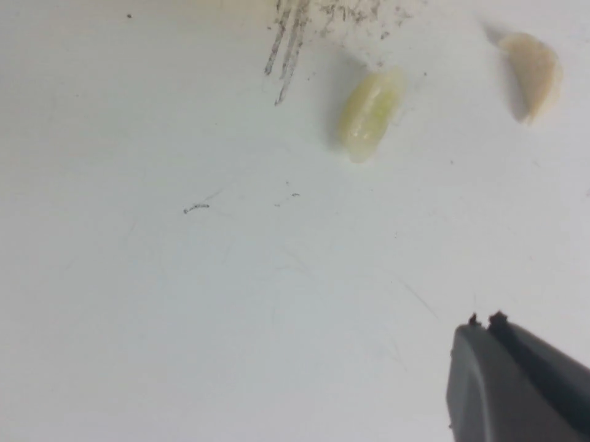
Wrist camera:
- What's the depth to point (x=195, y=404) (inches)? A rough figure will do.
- ~13 in
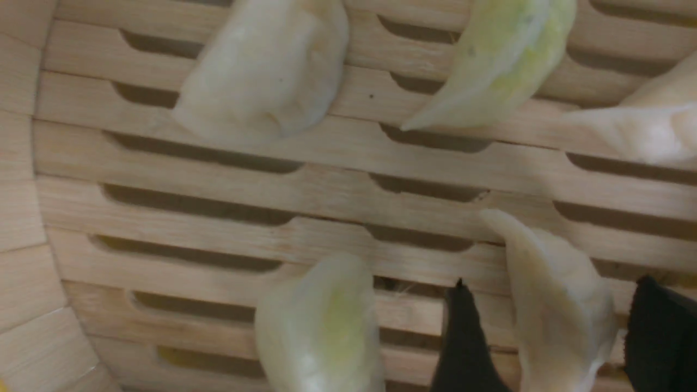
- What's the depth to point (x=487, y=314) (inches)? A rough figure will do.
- ~5 in
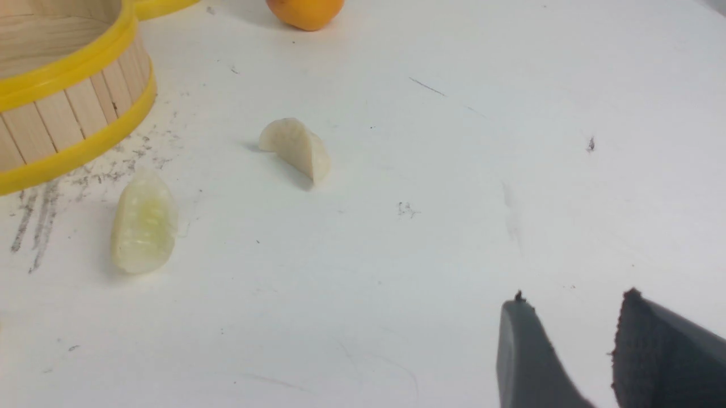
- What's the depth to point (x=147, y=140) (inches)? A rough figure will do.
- ~14 in
